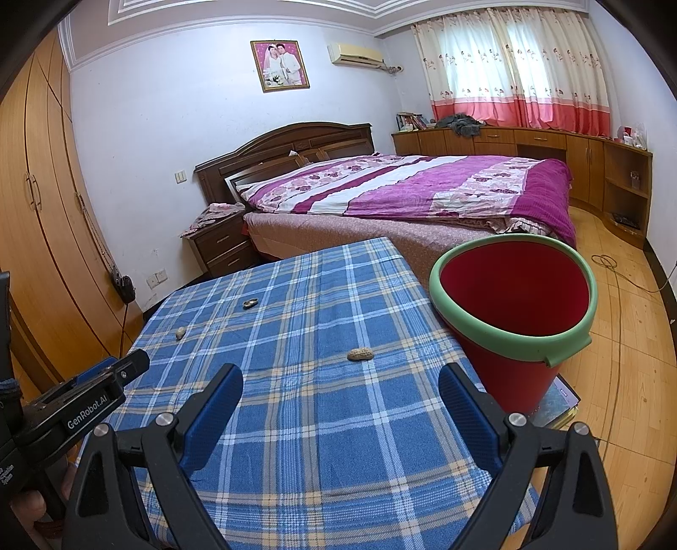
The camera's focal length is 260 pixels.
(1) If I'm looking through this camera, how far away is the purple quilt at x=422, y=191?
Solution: It's 0.90 m away.
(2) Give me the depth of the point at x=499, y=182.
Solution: Its depth is about 0.94 m.
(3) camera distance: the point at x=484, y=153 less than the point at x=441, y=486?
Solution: no
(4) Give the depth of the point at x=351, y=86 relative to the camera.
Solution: Close to 2.43 m.
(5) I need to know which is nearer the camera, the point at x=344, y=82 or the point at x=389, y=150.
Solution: The point at x=344, y=82 sits closer.
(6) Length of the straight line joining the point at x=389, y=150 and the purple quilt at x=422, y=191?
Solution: roughly 2.74 m
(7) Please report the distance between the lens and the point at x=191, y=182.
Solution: 1.71 m from the camera.
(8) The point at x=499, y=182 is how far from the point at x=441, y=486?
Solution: Looks like 1.21 m.
